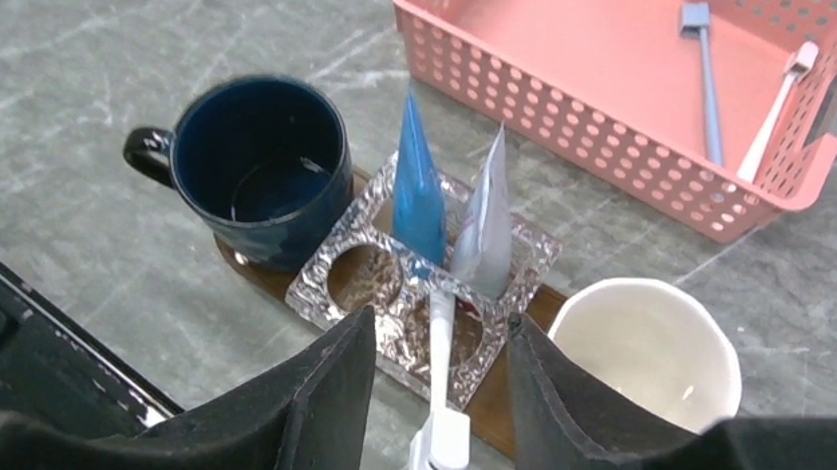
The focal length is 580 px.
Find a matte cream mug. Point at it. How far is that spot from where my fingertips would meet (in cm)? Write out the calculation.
Where the fingertips would meet: at (438, 323), depth ≈ 14.9 cm
Matte cream mug: at (632, 330), depth ≈ 25.7 cm
Forward = object depth - fingertip depth = 25.7 - 14.9 = 10.8 cm
Right of the fingertips ≈ 8.2 cm
Down from the fingertips ≈ 1.7 cm
Straight-line distance = √(forward² + right² + down²) = √(10.8² + 8.2² + 1.7²) = 13.7 cm
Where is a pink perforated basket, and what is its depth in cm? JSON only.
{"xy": [539, 12], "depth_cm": 47.5}
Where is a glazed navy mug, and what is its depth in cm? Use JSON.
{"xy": [251, 158], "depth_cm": 36.1}
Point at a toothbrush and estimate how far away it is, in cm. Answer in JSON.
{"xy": [802, 59], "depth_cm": 44.4}
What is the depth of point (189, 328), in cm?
37.4
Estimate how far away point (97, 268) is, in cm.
38.5
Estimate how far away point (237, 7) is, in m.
0.465
